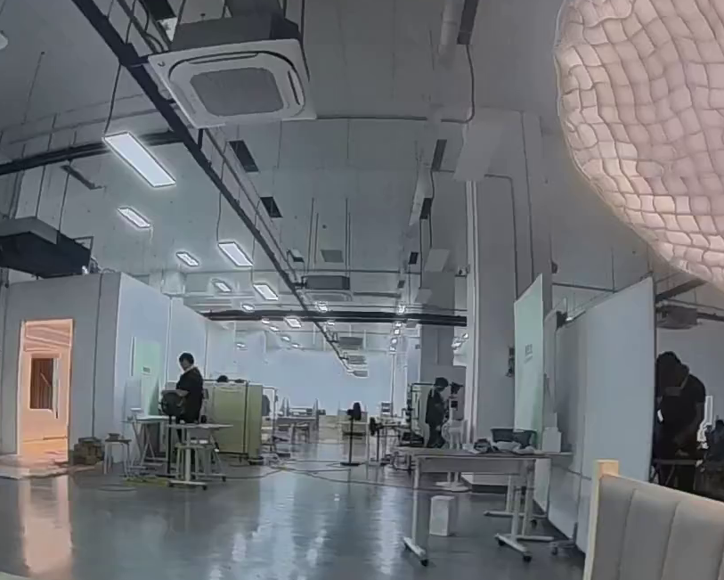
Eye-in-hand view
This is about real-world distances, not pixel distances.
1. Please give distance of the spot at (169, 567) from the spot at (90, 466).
about 4.59 meters
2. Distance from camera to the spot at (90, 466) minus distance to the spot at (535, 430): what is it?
about 2.36 meters
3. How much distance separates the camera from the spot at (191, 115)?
about 3.90 meters
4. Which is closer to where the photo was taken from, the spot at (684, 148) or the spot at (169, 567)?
the spot at (684, 148)
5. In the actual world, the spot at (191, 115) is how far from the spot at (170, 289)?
about 4.32 meters
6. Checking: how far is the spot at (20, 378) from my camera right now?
about 6.59 meters
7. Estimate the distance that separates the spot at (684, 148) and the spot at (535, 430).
about 3.31 meters
